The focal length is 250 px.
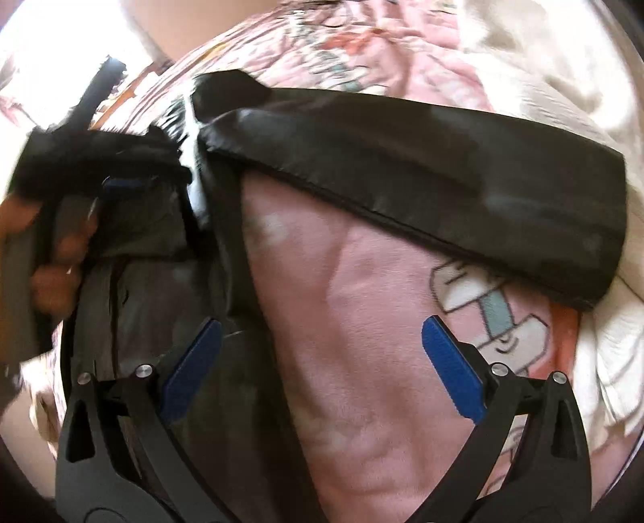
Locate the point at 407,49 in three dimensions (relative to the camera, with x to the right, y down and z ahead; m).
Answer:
(0.132, -0.311, 0.276)

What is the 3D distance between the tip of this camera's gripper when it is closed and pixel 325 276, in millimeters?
65

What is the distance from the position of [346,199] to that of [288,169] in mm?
59

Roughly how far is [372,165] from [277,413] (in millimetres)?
209

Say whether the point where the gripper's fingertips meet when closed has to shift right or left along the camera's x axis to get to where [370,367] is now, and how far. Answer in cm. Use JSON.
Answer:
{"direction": "right", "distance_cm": 3.2}

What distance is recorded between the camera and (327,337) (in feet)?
0.573

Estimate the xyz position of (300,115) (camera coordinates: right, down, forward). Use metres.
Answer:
(-0.022, -0.134, 0.224)

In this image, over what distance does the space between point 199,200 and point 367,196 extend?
0.157 meters

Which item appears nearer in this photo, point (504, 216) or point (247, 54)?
point (504, 216)

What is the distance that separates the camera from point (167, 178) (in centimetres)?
15.6

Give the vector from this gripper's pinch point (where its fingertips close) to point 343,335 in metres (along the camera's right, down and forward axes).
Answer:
(0.014, 0.026, 0.043)

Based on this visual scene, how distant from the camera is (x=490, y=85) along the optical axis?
0.173 meters

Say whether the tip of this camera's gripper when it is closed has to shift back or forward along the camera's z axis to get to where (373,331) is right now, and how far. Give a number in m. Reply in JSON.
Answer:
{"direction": "forward", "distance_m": 0.038}

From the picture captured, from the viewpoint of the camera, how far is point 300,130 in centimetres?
21.7

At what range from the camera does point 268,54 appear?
412 millimetres

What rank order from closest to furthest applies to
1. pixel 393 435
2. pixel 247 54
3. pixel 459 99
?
1. pixel 393 435
2. pixel 459 99
3. pixel 247 54

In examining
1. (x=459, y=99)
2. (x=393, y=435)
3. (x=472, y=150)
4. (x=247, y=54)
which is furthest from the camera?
(x=247, y=54)

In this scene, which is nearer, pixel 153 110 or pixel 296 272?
pixel 296 272

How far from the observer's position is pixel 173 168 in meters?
0.150

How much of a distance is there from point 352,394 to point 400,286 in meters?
0.086

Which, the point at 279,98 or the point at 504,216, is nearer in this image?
the point at 504,216

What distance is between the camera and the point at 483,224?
14.8cm

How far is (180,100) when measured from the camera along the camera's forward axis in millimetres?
478

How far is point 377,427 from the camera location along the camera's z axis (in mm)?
139

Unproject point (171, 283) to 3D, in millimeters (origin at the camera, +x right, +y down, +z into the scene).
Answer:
(-156, 36, 220)

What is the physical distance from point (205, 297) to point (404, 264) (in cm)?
17.3

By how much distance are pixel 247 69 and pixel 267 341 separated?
1.723 feet
